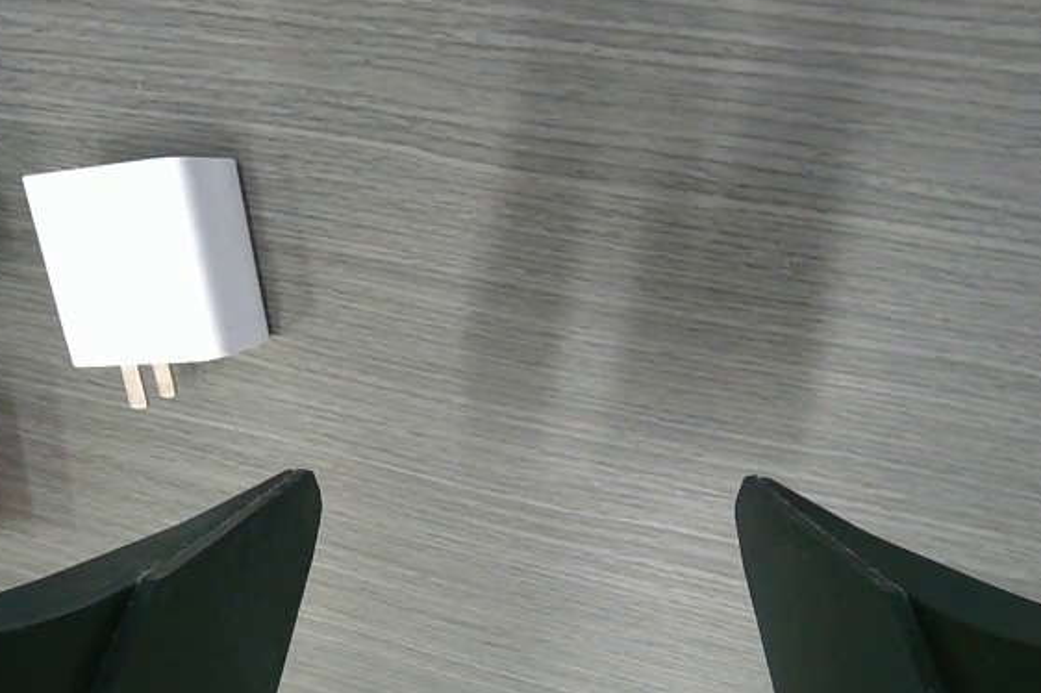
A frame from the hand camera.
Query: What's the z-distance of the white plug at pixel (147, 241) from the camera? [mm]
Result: 198 mm.
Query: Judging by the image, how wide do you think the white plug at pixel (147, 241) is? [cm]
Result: 5.8 cm.
